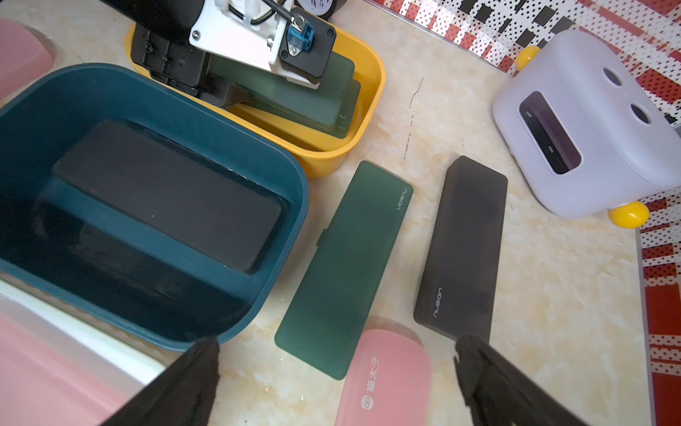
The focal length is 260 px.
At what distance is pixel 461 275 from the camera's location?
0.272 metres

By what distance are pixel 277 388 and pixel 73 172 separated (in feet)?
0.838

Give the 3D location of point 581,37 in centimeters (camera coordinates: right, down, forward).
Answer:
(28.8, -19.5, 31.1)

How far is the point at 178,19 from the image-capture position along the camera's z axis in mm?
171

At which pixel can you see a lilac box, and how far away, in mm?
[591,127], 279 mm

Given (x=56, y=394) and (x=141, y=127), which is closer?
(x=56, y=394)

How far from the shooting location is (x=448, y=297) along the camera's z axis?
261 millimetres

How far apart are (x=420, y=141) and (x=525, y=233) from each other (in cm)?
17.5

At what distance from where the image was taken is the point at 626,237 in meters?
0.370

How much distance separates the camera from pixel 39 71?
275 mm

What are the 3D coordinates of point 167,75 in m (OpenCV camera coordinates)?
(-0.139, -0.103, 0.201)

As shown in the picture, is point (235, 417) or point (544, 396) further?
point (235, 417)

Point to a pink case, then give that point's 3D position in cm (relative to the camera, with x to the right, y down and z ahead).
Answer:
(386, 384), at (4.1, 14.4, 23.2)

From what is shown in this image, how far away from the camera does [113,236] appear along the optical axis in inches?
9.18

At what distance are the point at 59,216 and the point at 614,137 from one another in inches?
21.49

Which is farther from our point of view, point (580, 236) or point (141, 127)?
point (580, 236)

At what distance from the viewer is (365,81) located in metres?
0.315

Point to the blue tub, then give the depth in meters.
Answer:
[296, 225], 0.212 meters

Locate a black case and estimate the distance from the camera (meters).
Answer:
(461, 244), 0.285 meters

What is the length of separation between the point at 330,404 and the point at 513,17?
0.578 metres

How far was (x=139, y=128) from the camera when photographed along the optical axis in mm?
255
